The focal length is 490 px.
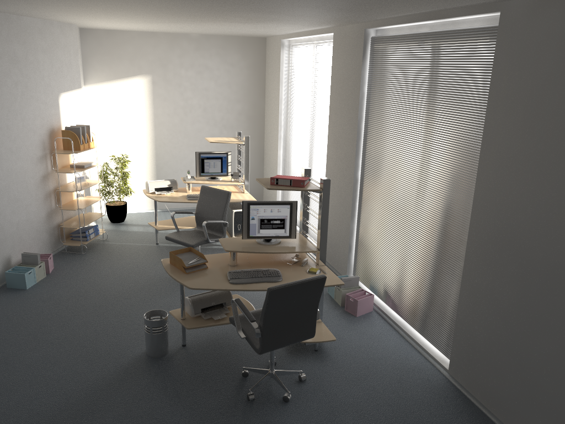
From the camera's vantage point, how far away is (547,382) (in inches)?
127

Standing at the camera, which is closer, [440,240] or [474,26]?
[474,26]

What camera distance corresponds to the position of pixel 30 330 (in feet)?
15.5

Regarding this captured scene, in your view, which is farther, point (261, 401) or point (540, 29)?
point (261, 401)

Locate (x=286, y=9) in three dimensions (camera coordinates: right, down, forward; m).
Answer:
(0.04, -1.75, 4.23)

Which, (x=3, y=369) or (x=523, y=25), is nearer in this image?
(x=523, y=25)

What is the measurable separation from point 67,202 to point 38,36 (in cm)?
215

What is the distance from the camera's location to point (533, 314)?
330 centimetres

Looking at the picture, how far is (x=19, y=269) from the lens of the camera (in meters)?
5.67

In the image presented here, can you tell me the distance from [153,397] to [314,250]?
1840 mm

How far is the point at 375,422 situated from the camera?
364 centimetres

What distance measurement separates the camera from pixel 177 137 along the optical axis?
333 inches

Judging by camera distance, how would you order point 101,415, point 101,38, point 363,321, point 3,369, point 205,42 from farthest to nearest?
point 205,42, point 101,38, point 363,321, point 3,369, point 101,415

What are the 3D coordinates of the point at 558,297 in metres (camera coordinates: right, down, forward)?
(1.75, 0.54, 3.10)

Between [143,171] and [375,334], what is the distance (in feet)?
17.2

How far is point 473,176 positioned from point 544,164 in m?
0.75

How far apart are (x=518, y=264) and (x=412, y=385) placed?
1.40m

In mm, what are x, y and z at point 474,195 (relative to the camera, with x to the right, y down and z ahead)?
(1479, -130, 3774)

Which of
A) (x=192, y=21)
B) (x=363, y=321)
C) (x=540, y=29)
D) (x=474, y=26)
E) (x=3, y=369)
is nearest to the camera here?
(x=540, y=29)

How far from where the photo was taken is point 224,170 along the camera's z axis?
7186 mm

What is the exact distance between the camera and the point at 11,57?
18.2 feet

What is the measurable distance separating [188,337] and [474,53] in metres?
3.52

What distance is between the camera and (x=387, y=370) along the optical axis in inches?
168
